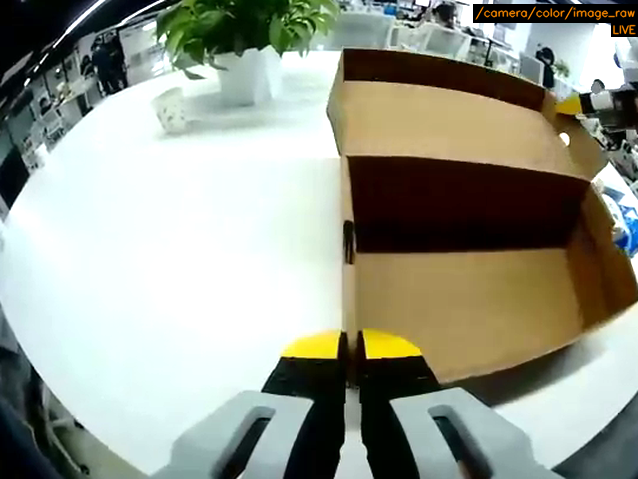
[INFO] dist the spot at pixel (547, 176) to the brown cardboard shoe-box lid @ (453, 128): 10.5 cm.
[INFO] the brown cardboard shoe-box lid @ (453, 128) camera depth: 19.6 cm.
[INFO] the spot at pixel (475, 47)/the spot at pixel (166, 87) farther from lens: The spot at pixel (475, 47).
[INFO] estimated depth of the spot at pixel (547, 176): 15.0 cm.
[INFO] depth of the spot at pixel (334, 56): 73.2 cm.
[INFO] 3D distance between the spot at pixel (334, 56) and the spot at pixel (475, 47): 467.5 cm.
